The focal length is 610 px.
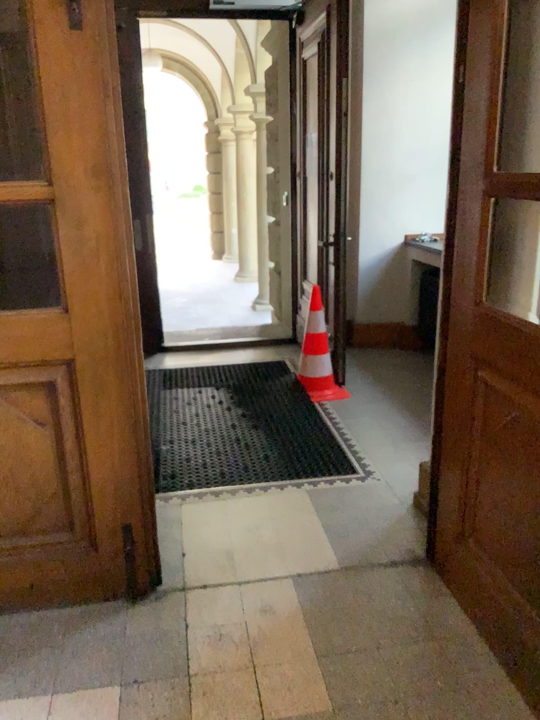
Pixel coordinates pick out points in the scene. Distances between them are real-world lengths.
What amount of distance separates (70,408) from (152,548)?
23.8 inches

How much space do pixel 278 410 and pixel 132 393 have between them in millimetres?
1971

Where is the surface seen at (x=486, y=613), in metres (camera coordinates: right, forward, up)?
(0.68, 1.89, -0.82)

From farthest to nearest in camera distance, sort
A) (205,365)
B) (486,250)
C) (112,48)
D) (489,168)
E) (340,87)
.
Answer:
(205,365) → (340,87) → (486,250) → (489,168) → (112,48)

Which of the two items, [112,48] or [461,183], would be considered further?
[461,183]

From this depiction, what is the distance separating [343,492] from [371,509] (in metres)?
0.19

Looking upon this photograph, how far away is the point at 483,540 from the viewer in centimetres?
190

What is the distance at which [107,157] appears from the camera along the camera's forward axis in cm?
173

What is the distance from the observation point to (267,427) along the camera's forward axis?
3.61 m

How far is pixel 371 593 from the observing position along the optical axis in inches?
85.4

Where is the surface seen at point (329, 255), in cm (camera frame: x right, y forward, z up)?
(42, 418, 66)

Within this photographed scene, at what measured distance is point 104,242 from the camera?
1.79 m

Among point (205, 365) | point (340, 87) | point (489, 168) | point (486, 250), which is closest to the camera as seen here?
point (489, 168)

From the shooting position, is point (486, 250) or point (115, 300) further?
point (486, 250)

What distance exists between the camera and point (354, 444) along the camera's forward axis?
335 centimetres

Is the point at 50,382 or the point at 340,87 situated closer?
the point at 50,382

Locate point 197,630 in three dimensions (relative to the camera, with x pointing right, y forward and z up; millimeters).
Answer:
(-240, 2016, -926)

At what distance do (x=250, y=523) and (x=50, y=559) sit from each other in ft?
2.87

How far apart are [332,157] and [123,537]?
9.47ft

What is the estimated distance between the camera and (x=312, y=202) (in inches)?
164

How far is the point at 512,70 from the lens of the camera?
1791 millimetres

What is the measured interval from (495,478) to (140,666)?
1229 millimetres

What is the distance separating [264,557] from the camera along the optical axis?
240 cm
